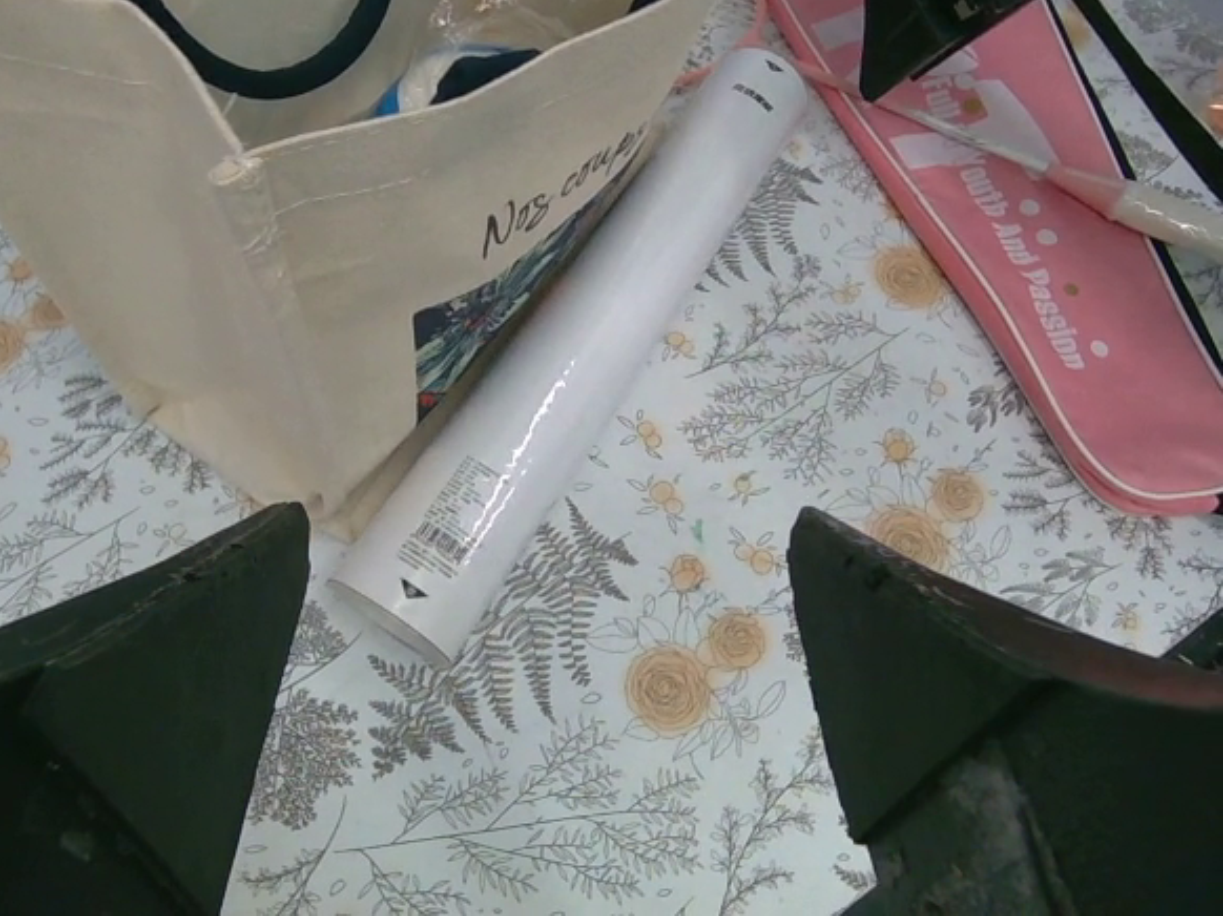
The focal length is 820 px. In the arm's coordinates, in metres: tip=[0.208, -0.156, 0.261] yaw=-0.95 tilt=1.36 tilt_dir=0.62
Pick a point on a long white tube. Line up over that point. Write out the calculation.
Long white tube: pixel (572, 360)
Spot straight below the gripper: (530, 723)
Gap right in the picture ≈ 0.016 m
Gap up in the picture ≈ 0.155 m
Picture right, in the arm's axes = (cos(yaw), sin(yaw)) = (cos(-0.95), sin(-0.95)) = (0.582, -0.813)
Picture up, in the arm's axes = (-sin(yaw), cos(yaw)) = (0.813, 0.582)
Move = gap right * picture right + gap up * picture up = 0.016 * (0.582, -0.813) + 0.155 * (0.813, 0.582) = (0.135, 0.077) m
Goal = tip + move = (0.208, -0.156) + (0.135, 0.077) = (0.343, -0.079) m
Distance to move = sqrt(0.135^2 + 0.077^2) = 0.155 m
Lined up before moving (within 0.02 m)? 0.155 >= 0.02, so no
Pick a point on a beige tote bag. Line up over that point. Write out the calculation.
Beige tote bag: pixel (236, 223)
Spot straight below the gripper: (530, 723)
Gap right in the picture ≈ -0.076 m
Gap up in the picture ≈ 0.084 m
Picture right, in the arm's axes = (cos(yaw), sin(yaw)) = (cos(-0.95), sin(-0.95)) = (0.582, -0.813)
Picture up, in the arm's axes = (-sin(yaw), cos(yaw)) = (0.813, 0.582)
Move = gap right * picture right + gap up * picture up = -0.076 * (0.582, -0.813) + 0.084 * (0.813, 0.582) = (0.024, 0.111) m
Goal = tip + move = (0.208, -0.156) + (0.024, 0.111) = (0.232, -0.045) m
Distance to move = sqrt(0.024^2 + 0.111^2) = 0.114 m
Lined up before moving (within 0.02 m)? 0.114 >= 0.02, so no
